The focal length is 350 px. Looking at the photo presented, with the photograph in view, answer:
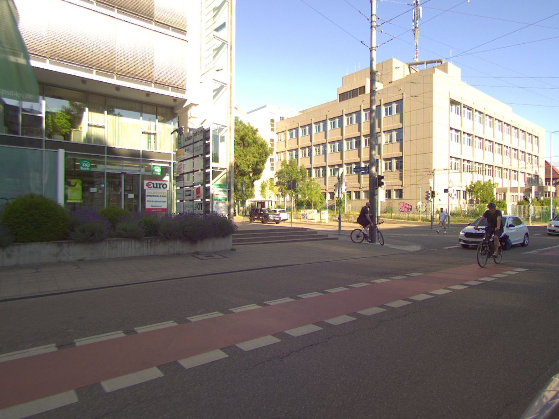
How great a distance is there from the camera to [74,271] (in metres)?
8.22

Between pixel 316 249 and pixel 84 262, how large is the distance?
770 cm

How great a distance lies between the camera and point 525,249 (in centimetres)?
1396

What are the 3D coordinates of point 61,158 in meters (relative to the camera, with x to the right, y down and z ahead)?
(-10.72, -2.41, 17.20)

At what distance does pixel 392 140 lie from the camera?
193ft

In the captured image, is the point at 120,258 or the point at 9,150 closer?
the point at 120,258

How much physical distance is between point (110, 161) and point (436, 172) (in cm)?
3868

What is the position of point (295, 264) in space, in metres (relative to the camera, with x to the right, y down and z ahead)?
(0.47, 1.54, 10.14)

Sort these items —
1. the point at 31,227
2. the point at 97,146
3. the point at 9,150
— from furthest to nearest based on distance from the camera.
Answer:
the point at 97,146 → the point at 9,150 → the point at 31,227

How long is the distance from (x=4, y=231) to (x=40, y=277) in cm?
201

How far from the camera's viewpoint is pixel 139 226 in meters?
10.4

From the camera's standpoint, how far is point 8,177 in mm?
16396

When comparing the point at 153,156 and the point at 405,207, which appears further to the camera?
the point at 405,207

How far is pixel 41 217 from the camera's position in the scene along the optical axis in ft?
29.5

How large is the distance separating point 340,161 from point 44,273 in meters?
63.0

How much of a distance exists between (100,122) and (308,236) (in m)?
12.8

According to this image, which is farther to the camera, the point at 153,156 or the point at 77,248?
the point at 153,156

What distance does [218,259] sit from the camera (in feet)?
33.9

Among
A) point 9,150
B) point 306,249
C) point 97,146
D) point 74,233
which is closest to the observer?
point 74,233

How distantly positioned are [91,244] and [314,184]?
55.1 meters

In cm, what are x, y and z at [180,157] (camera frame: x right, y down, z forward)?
(-381, -192, 1336)

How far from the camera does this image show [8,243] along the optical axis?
27.9 feet

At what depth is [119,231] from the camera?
401 inches
